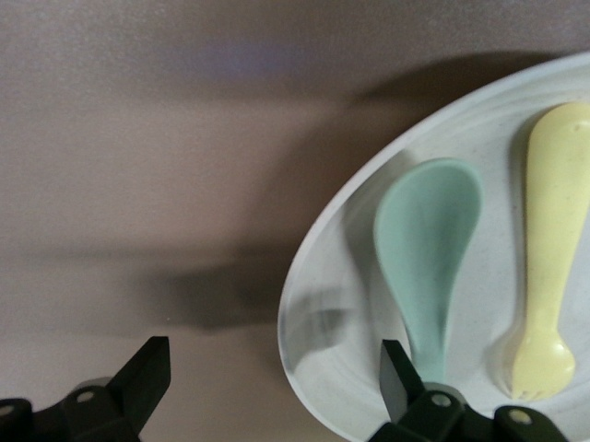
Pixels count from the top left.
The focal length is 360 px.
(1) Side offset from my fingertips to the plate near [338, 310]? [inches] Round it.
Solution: right by 1
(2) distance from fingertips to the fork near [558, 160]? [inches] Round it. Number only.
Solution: 5
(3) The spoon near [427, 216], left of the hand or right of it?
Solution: right
